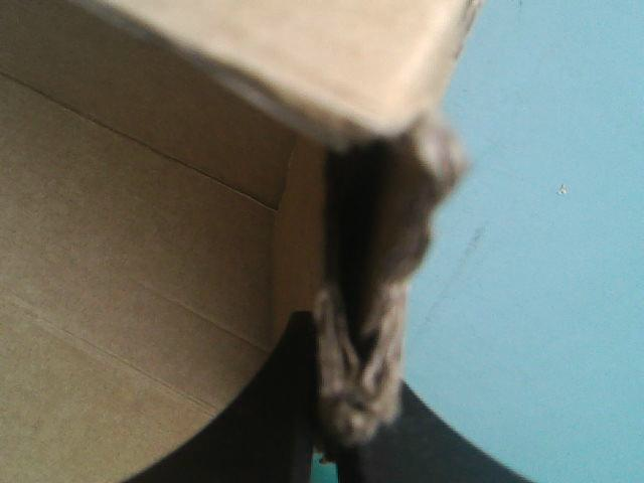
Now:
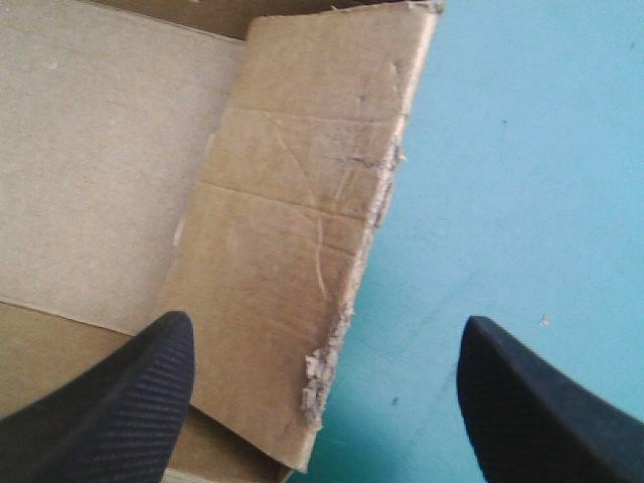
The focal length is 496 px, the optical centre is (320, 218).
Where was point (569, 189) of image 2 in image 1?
[576, 79]
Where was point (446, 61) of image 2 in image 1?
out of view
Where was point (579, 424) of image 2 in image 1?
on the gripper
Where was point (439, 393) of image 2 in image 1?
[455, 265]
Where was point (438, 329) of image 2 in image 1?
[455, 204]
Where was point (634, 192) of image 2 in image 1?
[635, 85]
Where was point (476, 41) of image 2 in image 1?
out of view
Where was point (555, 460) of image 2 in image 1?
on the gripper
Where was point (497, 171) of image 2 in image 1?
[511, 58]
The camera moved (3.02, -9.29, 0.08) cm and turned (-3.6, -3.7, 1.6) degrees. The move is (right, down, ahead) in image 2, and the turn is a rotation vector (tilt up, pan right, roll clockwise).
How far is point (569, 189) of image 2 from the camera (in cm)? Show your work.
Same point in image 1: (576, 79)
Lens distortion: small
With the camera's turn undone = (576, 79) rotated by (3.6, 3.7, -1.6) degrees = (619, 31)
Parallax in y = 31 - 189 = -158 px
Pixels from centre = 31 - 218 = -187 px
Depth = (focal length · move down - pixels from centre · move ahead) / parallax = (496 · (-9.29) - (-187) · 0.08) / (-158) = (-4607.84 - (-14.96)) / (-158) = -4592.88 / (-158) = 29.1 cm
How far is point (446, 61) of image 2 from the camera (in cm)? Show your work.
Same point in image 1: out of view, so can't triangulate
Depth ≈ 29.1 cm
